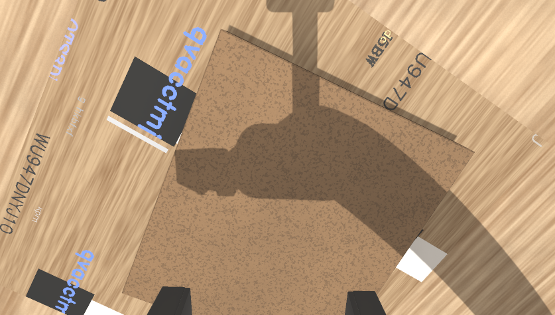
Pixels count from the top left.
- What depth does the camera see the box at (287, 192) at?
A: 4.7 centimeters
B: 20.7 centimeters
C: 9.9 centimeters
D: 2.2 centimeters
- B: 20.7 centimeters
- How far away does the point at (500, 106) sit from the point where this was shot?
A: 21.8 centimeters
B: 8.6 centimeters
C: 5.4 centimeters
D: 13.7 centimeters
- A: 21.8 centimeters
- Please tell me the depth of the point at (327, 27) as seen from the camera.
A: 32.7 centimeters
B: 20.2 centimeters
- B: 20.2 centimeters
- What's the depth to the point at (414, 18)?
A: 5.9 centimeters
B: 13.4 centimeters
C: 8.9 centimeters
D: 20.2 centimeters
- D: 20.2 centimeters
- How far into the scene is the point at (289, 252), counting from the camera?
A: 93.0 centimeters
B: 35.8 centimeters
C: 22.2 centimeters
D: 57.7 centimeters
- C: 22.2 centimeters
